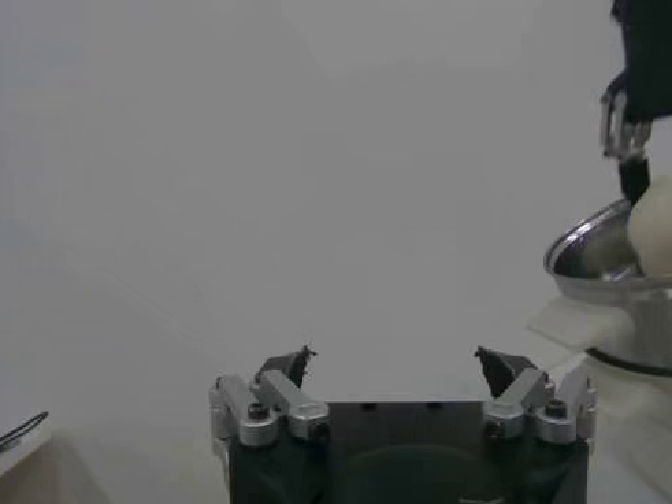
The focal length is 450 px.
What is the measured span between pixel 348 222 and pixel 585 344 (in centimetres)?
38.8

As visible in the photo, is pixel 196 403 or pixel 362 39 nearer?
pixel 362 39

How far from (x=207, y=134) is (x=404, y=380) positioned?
17.59 inches

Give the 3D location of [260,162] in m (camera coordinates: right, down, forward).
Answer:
(-0.101, -0.122, 0.626)

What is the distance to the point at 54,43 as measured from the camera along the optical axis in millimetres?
605

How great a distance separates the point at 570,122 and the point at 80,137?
0.676m

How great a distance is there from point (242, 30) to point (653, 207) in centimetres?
52.9

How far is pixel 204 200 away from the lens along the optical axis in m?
0.632

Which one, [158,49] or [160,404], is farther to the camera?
[160,404]

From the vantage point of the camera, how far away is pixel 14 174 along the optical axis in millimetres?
627

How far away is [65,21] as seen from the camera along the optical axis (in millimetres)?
601

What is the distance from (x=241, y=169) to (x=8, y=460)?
506 millimetres

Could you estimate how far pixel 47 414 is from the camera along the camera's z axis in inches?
25.65

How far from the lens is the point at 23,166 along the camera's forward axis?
24.63 inches

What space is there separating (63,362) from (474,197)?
0.628m

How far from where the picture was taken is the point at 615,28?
0.606m

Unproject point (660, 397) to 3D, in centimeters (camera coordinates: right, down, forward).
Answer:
(22.3, 10.0, 29.0)

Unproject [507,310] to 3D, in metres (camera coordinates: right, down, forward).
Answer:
(0.257, 0.087, 0.656)

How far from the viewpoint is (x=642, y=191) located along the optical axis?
1.059 ft

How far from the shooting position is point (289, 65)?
610mm
